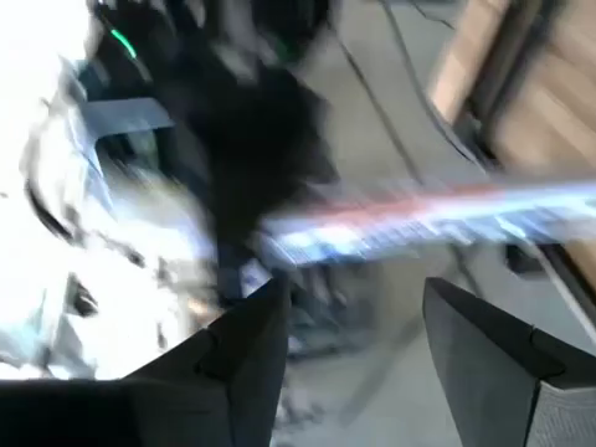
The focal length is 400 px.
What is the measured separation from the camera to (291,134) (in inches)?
6.45

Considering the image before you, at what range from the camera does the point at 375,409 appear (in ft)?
7.165

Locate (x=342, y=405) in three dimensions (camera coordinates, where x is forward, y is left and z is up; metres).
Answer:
(2.168, -0.243, -0.994)

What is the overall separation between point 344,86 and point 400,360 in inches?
101.42

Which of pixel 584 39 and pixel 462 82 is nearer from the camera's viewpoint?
pixel 584 39

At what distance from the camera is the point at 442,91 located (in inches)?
27.46

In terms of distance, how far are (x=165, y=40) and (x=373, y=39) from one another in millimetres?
3277

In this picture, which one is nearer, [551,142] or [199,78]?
[199,78]

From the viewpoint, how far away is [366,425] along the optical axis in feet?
7.064

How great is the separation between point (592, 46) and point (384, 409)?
2.165 meters

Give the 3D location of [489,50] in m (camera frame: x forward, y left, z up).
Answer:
(0.561, -0.278, 0.251)

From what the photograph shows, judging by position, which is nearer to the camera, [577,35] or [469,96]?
[577,35]

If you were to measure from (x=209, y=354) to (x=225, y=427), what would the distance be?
0.017 meters

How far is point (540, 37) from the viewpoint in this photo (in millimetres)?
484

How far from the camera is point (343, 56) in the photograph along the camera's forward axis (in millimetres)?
3740

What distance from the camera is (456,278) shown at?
2380 millimetres

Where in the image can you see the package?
[474, 204]

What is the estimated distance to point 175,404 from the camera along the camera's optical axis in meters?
0.037
